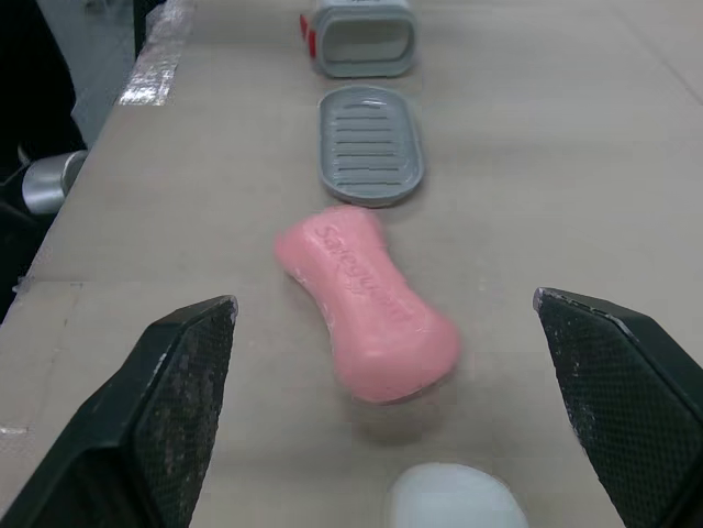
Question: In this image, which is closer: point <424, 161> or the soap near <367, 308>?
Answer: The soap near <367, 308>

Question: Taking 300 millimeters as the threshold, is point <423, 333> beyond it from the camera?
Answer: No

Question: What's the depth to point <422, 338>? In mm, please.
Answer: Around 152 millimeters

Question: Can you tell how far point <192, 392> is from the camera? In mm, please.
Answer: Around 73 millimeters

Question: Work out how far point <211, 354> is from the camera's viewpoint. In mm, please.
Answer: Around 84 millimeters

